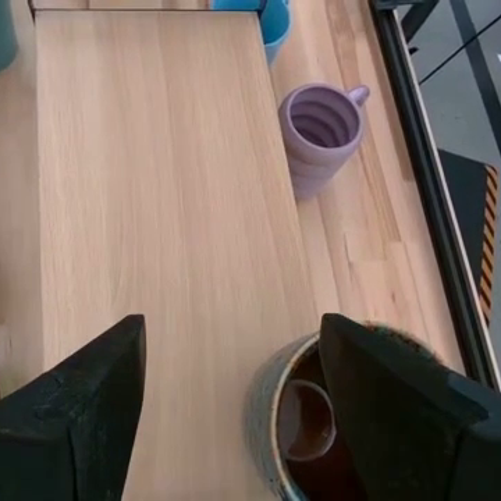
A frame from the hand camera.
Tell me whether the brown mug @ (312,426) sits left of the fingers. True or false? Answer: false
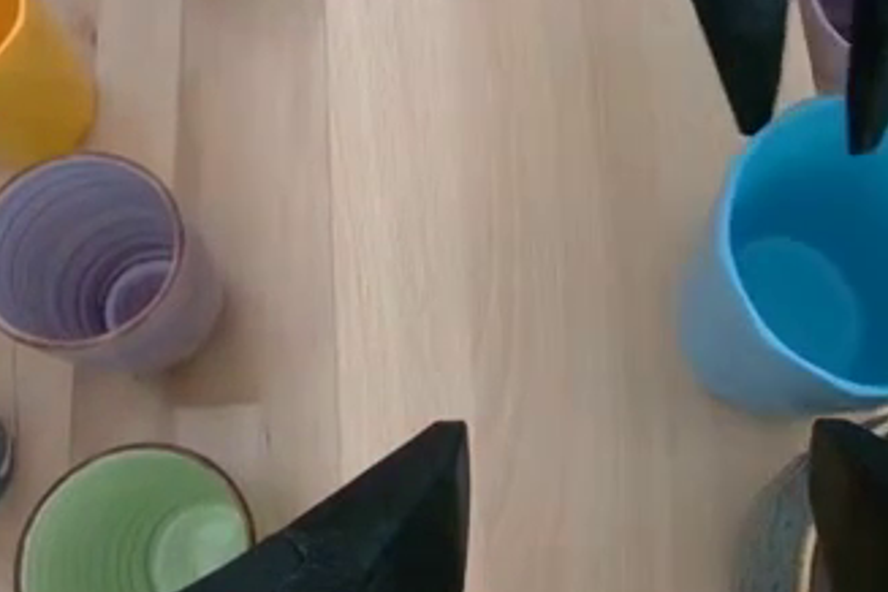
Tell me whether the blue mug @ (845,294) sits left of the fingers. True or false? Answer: false
